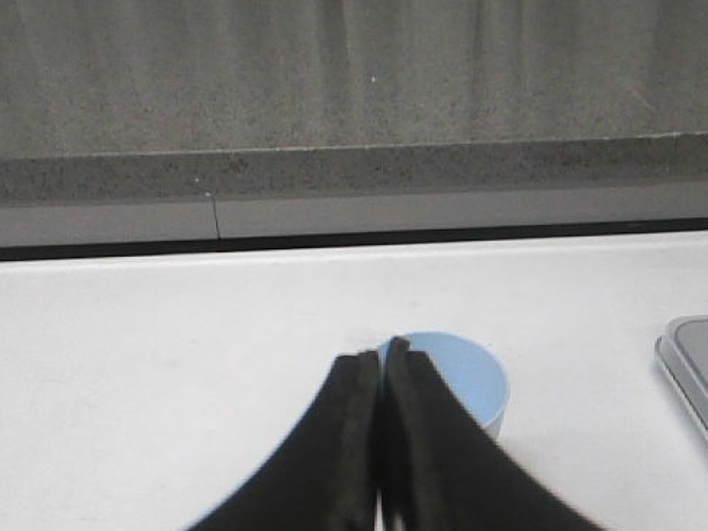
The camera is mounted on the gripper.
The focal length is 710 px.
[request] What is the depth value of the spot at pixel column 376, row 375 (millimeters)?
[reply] approximately 117 millimeters
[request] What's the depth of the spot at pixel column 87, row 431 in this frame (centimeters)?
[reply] approximately 44.6 centimeters
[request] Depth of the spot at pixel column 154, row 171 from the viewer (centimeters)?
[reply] approximately 56.2 centimeters
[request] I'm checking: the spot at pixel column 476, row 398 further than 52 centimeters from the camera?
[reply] no
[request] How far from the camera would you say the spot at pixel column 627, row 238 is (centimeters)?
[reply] approximately 60.6 centimeters
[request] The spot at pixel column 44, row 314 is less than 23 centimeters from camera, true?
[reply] no
